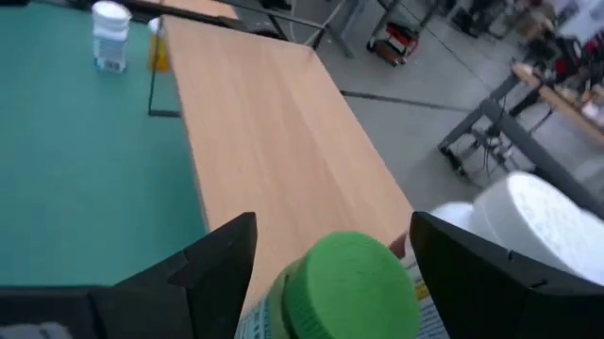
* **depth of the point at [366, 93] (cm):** 261
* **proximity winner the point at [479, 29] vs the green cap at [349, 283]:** green cap at [349, 283]
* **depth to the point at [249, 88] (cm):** 31
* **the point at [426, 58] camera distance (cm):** 389
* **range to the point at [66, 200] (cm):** 31
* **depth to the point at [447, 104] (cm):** 324
